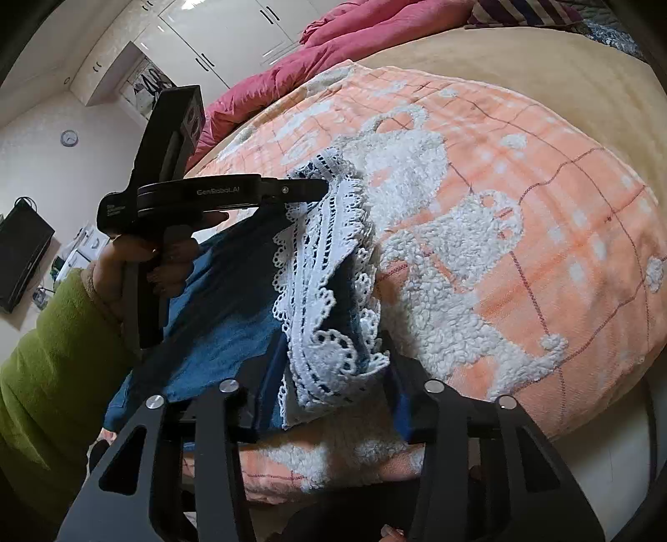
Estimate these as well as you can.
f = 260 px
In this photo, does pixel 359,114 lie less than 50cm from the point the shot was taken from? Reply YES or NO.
YES
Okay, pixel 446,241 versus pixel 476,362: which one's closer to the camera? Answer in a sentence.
Between pixel 446,241 and pixel 476,362, the one closer to the camera is pixel 476,362.
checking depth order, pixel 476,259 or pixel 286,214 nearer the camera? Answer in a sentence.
Between pixel 476,259 and pixel 286,214, the one that comes first in depth is pixel 476,259.
